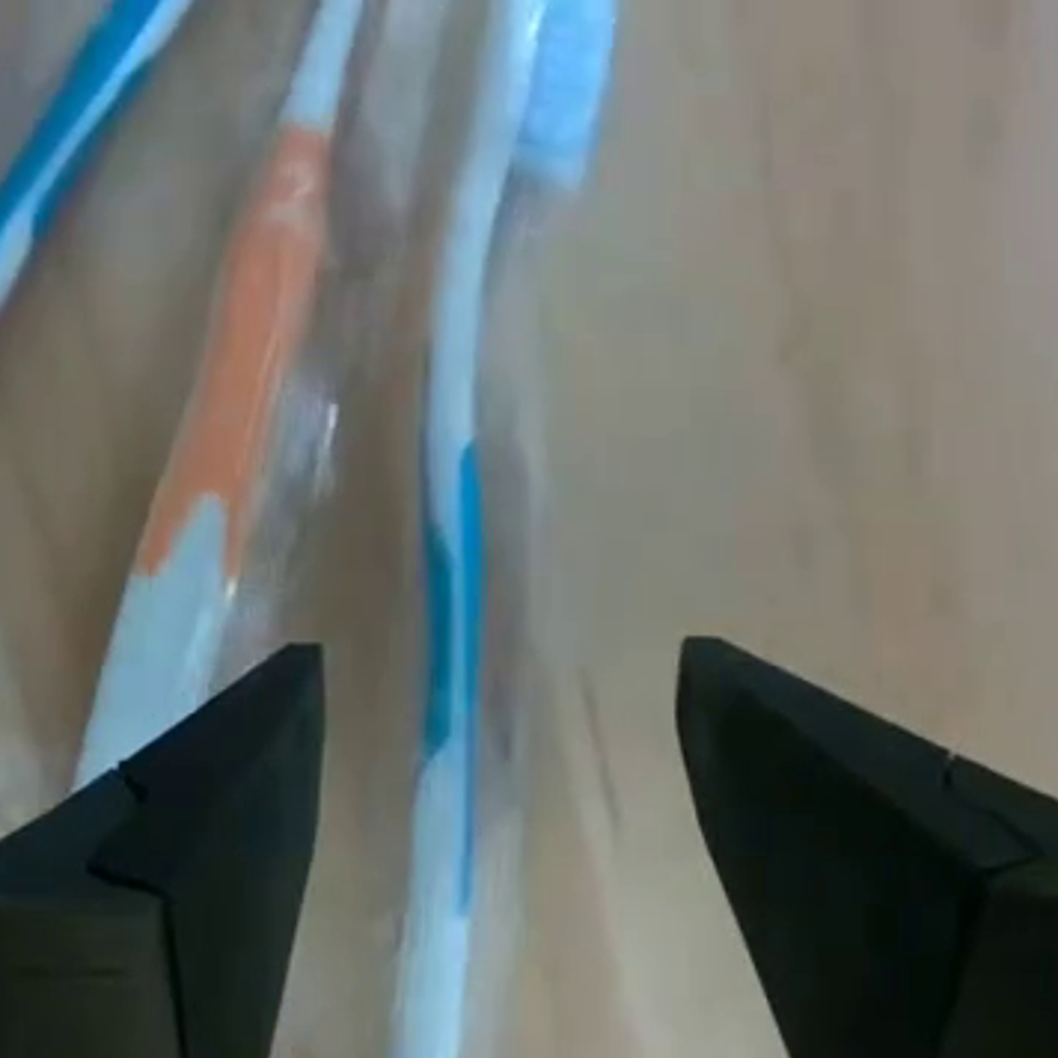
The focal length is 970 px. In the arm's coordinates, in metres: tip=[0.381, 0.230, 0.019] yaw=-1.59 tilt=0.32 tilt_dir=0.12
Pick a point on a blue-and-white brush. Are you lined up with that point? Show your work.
Blue-and-white brush: pixel (450, 566)
Spot straight below the gripper: (513, 652)
Offset right in the picture ≈ -0.008 m
Offset up in the picture ≈ 0.013 m
Picture right, in the arm's axes = (cos(yaw), sin(yaw)) = (cos(-1.59), sin(-1.59)) = (-0.019, -1.000)
Picture up, in the arm's axes = (-sin(yaw), cos(yaw)) = (1.000, -0.019)
Move = offset right × picture right + offset up × picture up = -0.008 × (-0.019, -1.000) + 0.013 × (1.000, -0.019) = (0.013, 0.008) m
Target = tip + move = (0.381, 0.230) + (0.013, 0.008) = (0.394, 0.238) m
Length of the move = √(0.013² + 0.008²) = 0.015 m
Lined up (within 0.02 m)? 0.015 < 0.02, so yes
